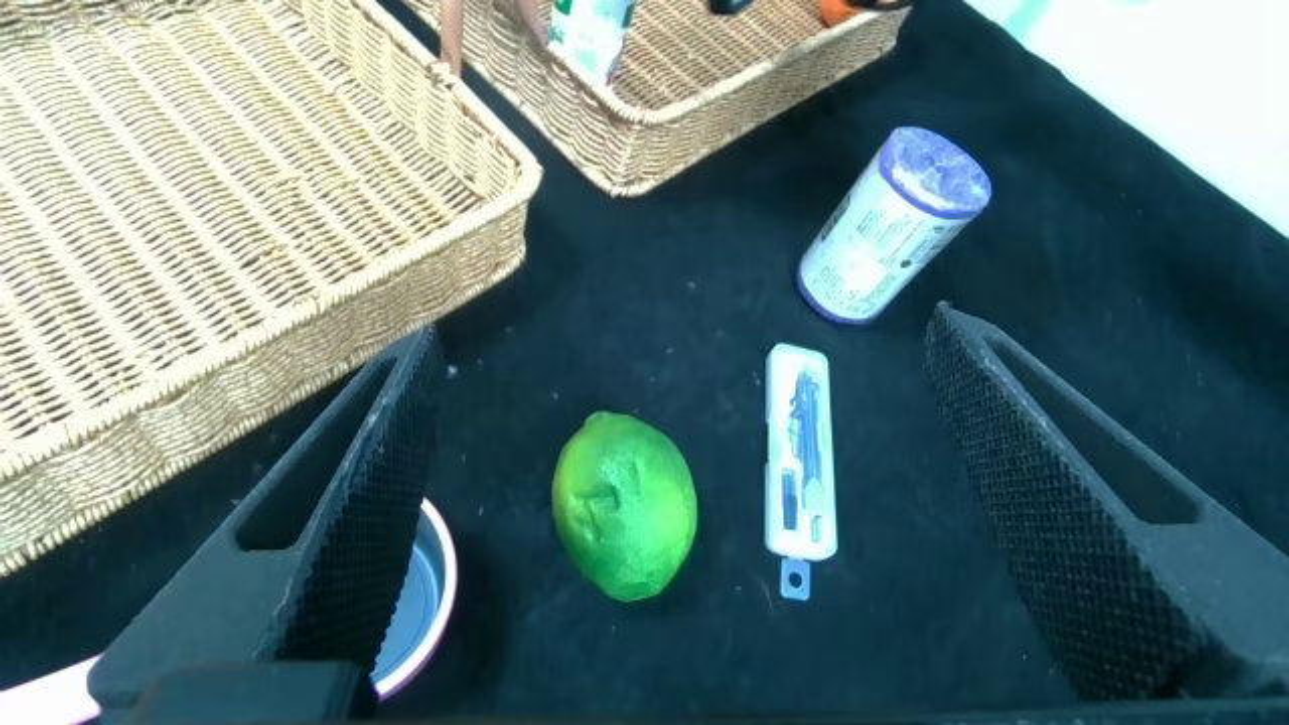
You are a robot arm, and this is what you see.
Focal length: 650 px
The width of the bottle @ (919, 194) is 6.1cm.
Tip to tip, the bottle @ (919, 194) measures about 12.2cm.
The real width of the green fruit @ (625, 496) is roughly 7.0cm.
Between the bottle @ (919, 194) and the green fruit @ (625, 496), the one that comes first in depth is the green fruit.
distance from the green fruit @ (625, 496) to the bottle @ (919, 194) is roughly 22.4cm
